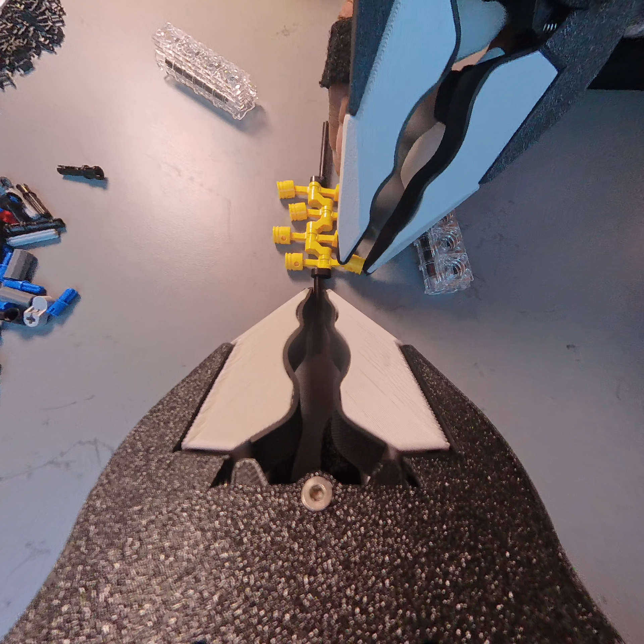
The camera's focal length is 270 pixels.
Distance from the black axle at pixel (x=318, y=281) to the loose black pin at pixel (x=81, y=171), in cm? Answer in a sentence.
A string stretched from the loose black pin at pixel (x=81, y=171) to the black axle at pixel (x=318, y=281) would measure 15.1 centimetres.
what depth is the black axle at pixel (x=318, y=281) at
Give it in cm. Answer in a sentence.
The black axle at pixel (x=318, y=281) is at a depth of 15.2 centimetres.
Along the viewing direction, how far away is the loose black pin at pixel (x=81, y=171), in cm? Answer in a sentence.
The estimated depth of the loose black pin at pixel (x=81, y=171) from the camera is 15.6 centimetres.
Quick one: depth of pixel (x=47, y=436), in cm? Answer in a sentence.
In this image, the depth of pixel (x=47, y=436) is roughly 12.8 centimetres.
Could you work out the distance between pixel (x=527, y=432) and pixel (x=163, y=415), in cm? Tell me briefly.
The estimated distance from pixel (x=163, y=415) to pixel (x=527, y=432) is 17.2 centimetres.
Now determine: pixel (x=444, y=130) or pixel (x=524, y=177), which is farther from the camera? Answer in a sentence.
From the camera's viewpoint, the farther of pixel (x=444, y=130) and pixel (x=524, y=177) is pixel (x=524, y=177).
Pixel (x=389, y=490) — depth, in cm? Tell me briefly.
The camera depth at pixel (x=389, y=490) is 5.2 centimetres.
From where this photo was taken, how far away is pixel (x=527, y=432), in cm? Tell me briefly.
The depth of pixel (x=527, y=432) is 14.4 centimetres.
